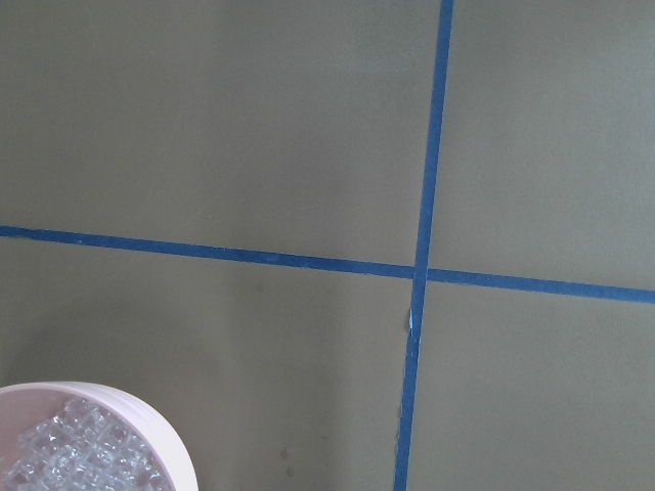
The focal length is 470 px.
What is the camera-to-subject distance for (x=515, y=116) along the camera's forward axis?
0.378 meters

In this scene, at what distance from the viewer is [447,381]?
0.375 m

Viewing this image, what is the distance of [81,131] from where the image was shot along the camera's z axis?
414 millimetres

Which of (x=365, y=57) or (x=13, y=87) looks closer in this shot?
(x=365, y=57)

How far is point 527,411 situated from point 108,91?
43.8 centimetres

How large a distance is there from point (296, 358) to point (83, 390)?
0.155m

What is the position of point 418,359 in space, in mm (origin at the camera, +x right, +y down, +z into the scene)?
(71, 92, 378)

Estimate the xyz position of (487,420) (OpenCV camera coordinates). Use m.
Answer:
(0.125, 0.139, 0.371)

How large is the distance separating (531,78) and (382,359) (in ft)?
0.838

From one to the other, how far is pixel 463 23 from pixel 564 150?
132mm

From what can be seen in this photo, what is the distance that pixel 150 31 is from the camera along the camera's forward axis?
41.1 cm

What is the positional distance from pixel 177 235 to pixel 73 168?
0.113 m

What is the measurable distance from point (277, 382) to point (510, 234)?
0.222m

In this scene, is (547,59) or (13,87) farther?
(13,87)

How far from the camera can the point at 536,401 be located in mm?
368

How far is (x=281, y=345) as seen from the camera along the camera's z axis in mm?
389

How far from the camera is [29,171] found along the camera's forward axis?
16.41 inches

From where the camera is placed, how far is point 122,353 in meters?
0.401

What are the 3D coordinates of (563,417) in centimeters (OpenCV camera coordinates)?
(18.2, 13.5, 36.6)

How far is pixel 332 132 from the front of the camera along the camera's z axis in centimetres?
39.2

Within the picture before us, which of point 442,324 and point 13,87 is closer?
point 442,324
